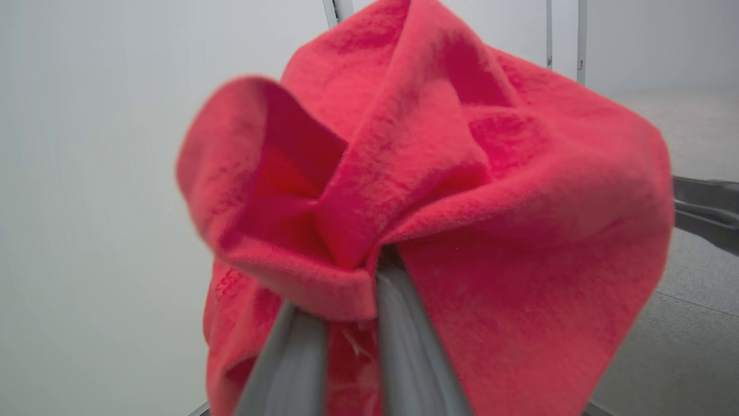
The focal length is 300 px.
### Report the depth value at pixel (x=166, y=161).
512 mm

### Pixel (x=179, y=398) — depth?
615 mm

### Need the closer of pixel (x=672, y=343) and pixel (x=116, y=278) to the camera.
pixel (x=672, y=343)

### Estimate the real-world distance between pixel (x=672, y=343) and pixel (x=593, y=67).
1313 mm

### Kindly provide the distance between pixel (x=179, y=398) and pixel (x=132, y=401).
87 mm

